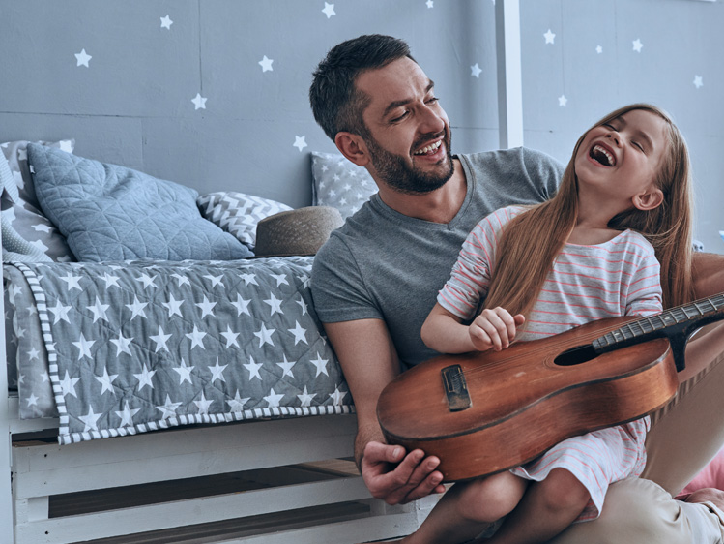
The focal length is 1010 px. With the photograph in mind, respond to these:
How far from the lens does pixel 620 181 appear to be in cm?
141

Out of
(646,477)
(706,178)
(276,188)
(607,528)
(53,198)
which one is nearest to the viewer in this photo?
(607,528)

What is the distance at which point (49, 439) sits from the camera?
5.52 feet

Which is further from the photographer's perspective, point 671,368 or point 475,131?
point 475,131

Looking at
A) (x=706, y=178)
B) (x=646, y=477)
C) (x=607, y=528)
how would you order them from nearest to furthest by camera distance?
(x=607, y=528)
(x=646, y=477)
(x=706, y=178)

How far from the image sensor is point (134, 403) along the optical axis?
58.6 inches

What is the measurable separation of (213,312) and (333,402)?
23 centimetres

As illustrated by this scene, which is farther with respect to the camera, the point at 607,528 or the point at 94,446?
the point at 94,446

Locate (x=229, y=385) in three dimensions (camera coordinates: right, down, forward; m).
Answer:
(-0.20, 0.17, 1.54)

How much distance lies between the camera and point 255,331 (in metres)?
1.58

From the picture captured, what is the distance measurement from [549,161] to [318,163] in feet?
3.88

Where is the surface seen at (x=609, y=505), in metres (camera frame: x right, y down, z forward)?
(0.32, 0.30, 1.28)

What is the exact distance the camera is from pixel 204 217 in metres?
2.60

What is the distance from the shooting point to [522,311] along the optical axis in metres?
1.37

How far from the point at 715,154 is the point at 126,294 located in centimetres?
266

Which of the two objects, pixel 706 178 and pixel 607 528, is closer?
pixel 607 528

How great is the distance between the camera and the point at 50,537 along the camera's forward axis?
4.93ft

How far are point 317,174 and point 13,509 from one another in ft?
4.98

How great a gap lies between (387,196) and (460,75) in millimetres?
1580

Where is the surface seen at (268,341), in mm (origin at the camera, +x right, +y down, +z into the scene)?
(-142, 106, 1574)

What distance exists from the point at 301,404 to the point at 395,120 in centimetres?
46

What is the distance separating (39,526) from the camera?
4.91 feet

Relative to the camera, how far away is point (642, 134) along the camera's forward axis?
1.42m
